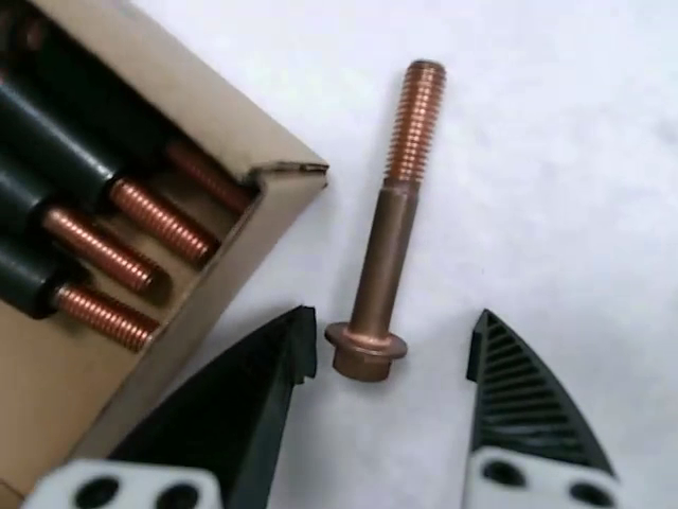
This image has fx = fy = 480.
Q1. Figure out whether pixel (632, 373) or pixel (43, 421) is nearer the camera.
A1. Pixel (632, 373).

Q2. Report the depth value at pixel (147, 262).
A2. 5.4 inches.

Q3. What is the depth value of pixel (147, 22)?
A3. 5.2 inches.

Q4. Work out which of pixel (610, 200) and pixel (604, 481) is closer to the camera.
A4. Pixel (604, 481).

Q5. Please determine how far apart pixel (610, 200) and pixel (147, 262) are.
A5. 5.0 inches.

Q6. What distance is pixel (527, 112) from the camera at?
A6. 4.9 inches.

